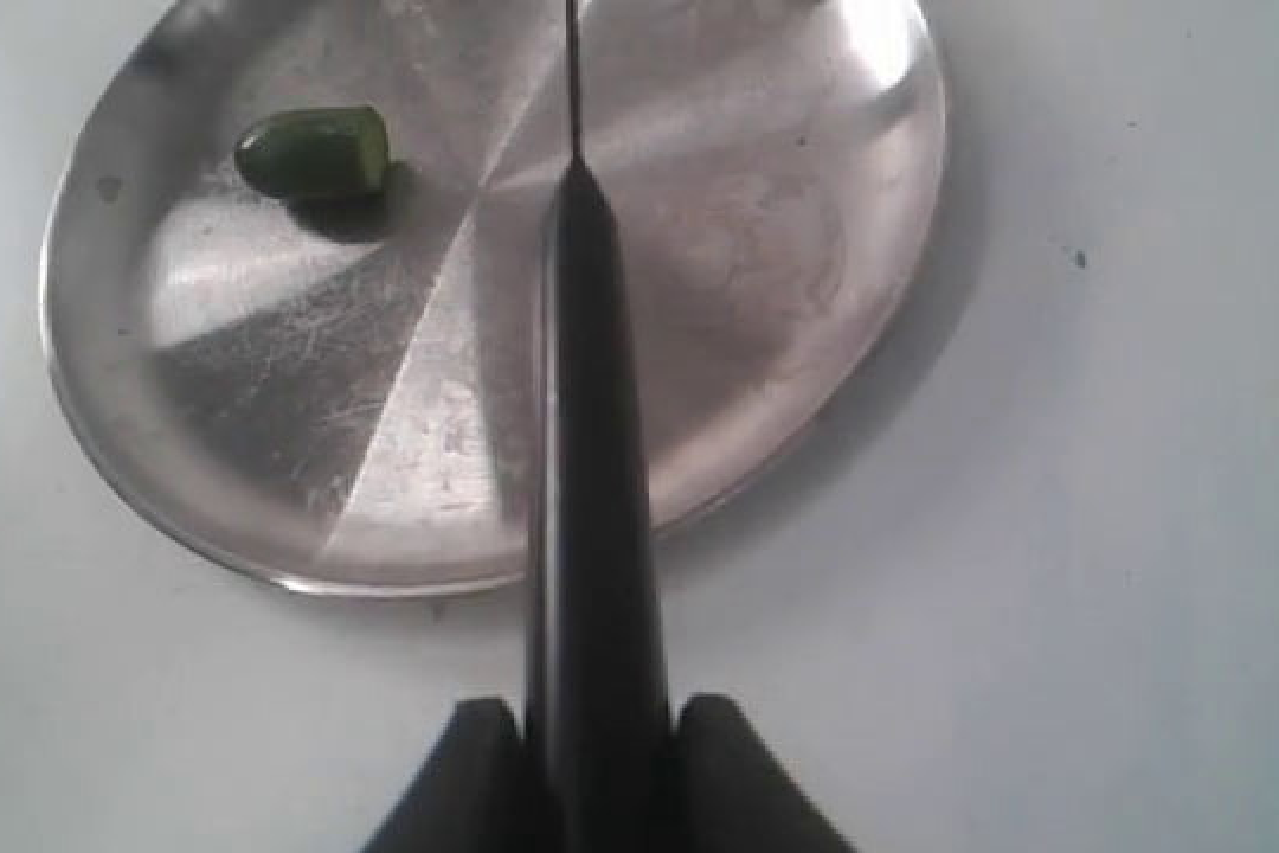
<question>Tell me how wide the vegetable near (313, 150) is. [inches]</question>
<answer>1.0 in wide.</answer>
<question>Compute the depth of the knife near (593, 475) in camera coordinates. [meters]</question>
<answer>About 0.128 m from the camera.</answer>
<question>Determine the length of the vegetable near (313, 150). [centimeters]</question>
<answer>Around 4.6 cm long.</answer>
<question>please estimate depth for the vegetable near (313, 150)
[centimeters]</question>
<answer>Roughly 34.0 cm.</answer>
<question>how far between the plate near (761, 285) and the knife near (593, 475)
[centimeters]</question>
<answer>About 19.9 cm apart.</answer>
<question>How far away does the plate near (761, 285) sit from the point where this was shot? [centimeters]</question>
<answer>Looks like 31.2 cm.</answer>
